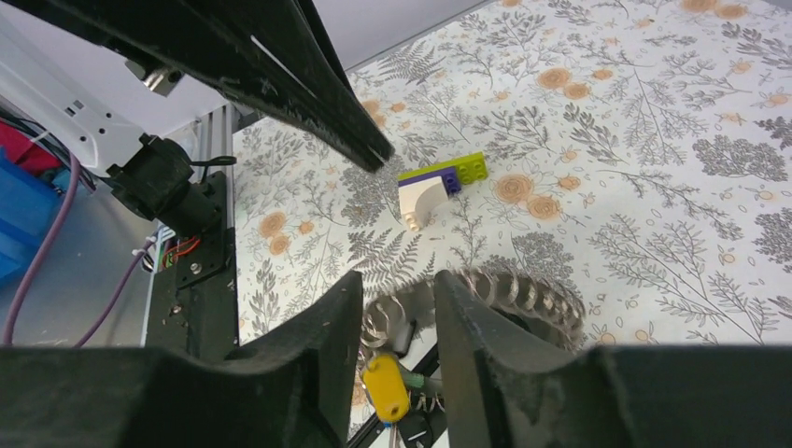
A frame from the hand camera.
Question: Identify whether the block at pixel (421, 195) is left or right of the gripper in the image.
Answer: Right

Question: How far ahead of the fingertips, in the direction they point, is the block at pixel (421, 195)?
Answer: 22cm

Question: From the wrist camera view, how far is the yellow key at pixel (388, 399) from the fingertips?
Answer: 16cm

